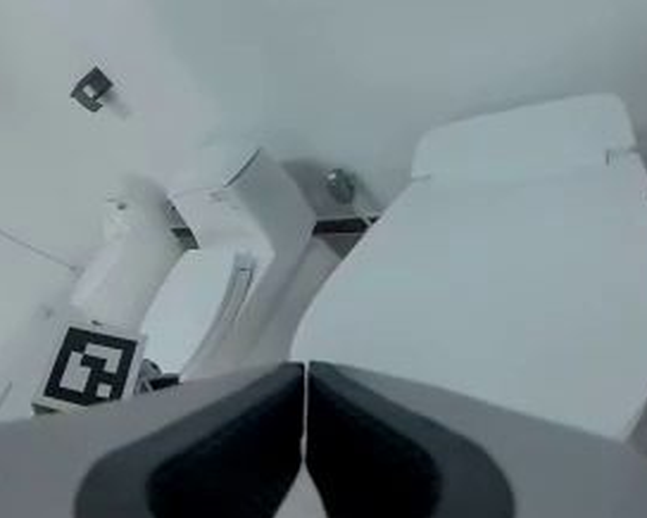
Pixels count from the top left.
distance to the spot at pixel column 398, row 48 minus distance to the lid seen at column 512, row 269: 8.3 inches
est. distance the spot at pixel column 132, row 433 to the lid seen at column 512, row 269: 20.1 inches
camera-to-spot at pixel column 132, row 433 distance: 2.8 inches
distance camera to the spot at pixel column 174, row 219: 81.5 inches
range to the spot at pixel column 612, row 188: 17.1 inches
the spot at pixel column 346, row 169 compared to the spot at pixel column 153, row 172, nearer: the spot at pixel column 346, row 169
real distance the spot at pixel column 153, row 172 to the spot at pixel column 398, row 48: 57.7 inches
